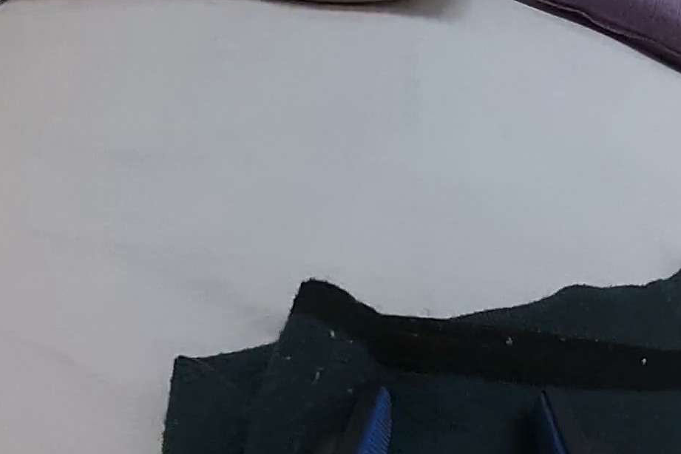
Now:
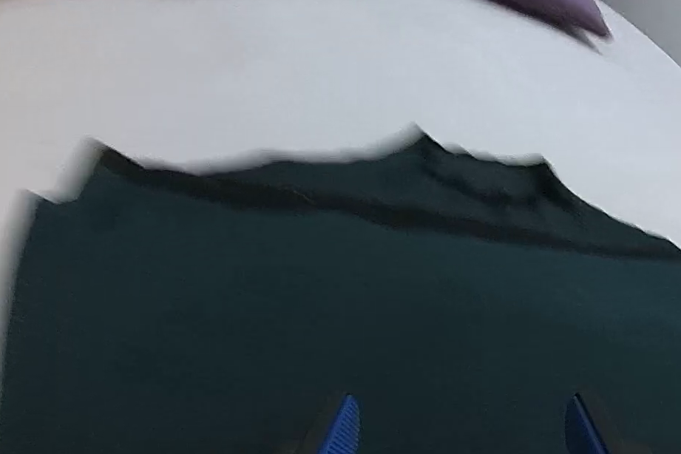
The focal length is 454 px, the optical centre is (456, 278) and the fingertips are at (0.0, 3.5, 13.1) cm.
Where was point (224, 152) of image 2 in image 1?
[485, 286]
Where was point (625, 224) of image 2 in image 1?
out of view
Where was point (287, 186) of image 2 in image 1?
[597, 338]
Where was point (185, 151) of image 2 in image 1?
[428, 284]
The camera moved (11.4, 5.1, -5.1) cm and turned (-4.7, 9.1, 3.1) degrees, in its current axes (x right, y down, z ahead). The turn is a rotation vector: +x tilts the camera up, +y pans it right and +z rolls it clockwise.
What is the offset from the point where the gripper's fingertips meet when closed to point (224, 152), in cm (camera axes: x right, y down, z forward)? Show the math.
In image 1: (485, 286)
Lens distortion: too large to triangulate
Estimated depth: about 21.7 cm
Right of the camera: about -12.7 cm
Down from the camera: about -6.8 cm
Offset = (right, down, depth) - fingertips = (-12.7, -6.8, 21.7) - (0.0, 3.5, 13.1) = (-12.7, -10.3, 8.6) cm
Is that point where the fingertips would close? no
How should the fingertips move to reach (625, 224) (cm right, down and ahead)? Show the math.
In image 1: out of view, so can't triangulate
Estimated depth: about 30.9 cm
Right of the camera: about 12.2 cm
Down from the camera: about -3.9 cm
Offset = (right, down, depth) - fingertips = (12.2, -3.9, 30.9) - (0.0, 3.5, 13.1) = (12.2, -7.4, 17.8) cm
Is that point where the fingertips would close? no
